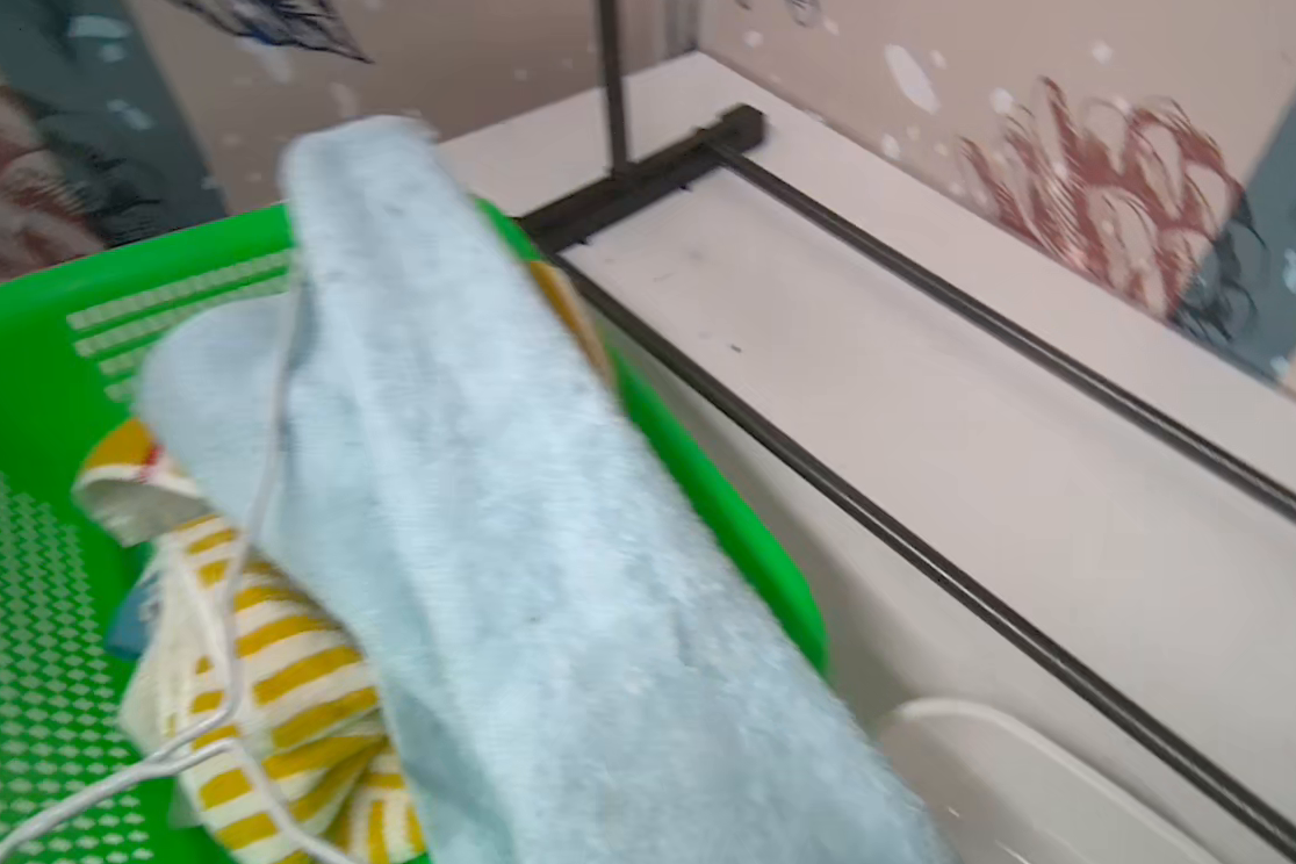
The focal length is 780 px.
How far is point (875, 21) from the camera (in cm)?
67.8
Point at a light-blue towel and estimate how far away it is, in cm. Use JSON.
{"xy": [636, 760], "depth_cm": 22.1}
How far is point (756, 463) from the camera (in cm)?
45.6
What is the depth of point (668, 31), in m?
0.820
